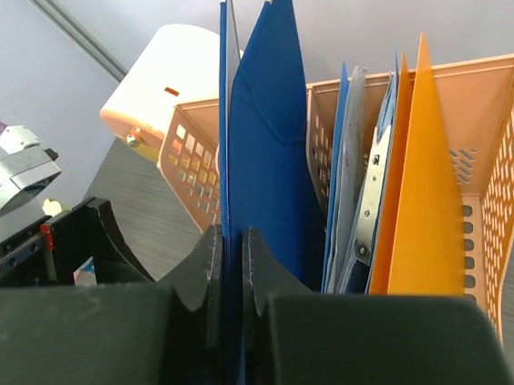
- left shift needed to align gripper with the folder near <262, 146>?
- no
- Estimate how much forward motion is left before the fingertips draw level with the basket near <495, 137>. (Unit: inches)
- Roughly 7.7 in ahead of the tips.
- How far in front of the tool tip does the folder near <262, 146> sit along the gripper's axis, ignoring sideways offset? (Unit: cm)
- The folder near <262, 146> is 5.1 cm ahead.
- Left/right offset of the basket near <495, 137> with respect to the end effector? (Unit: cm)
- Something like 26.5 cm right.
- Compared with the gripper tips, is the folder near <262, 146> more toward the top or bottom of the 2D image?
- The folder near <262, 146> is closer to the top edge than the gripper tips.
